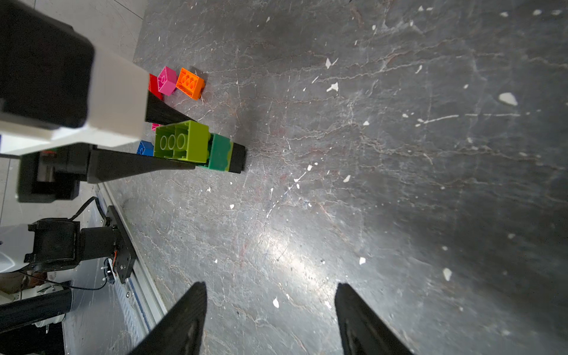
Compute the norm of the vector from the point at (x=409, y=205) to the green block at (x=212, y=150). -> About 17.3 centimetres.
Q: distance between the point at (x=233, y=259) and the point at (x=474, y=327)? -> Best guess: 21.0 centimetres.
How far does the green block at (x=212, y=150) lie from the point of view of this shot? -> 19.7 centimetres or so.
Work out how far the point at (x=146, y=197) is from the camera's viewpoint. -> Roughly 40.2 centimetres.
What's the camera depth reading for the point at (x=457, y=155)? -> Depth: 13.0 centimetres.
Looking at this photo, what's the depth of the point at (x=303, y=33)? -> Its depth is about 21.0 centimetres.
So how far away from us is the point at (x=409, y=205) in this picture? -> Close to 14.3 centimetres.
